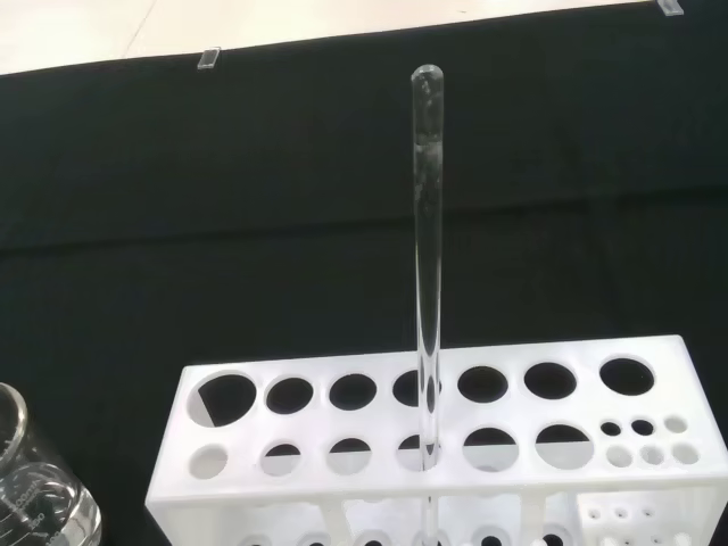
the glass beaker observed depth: 32.7 cm
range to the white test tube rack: 27.3 cm
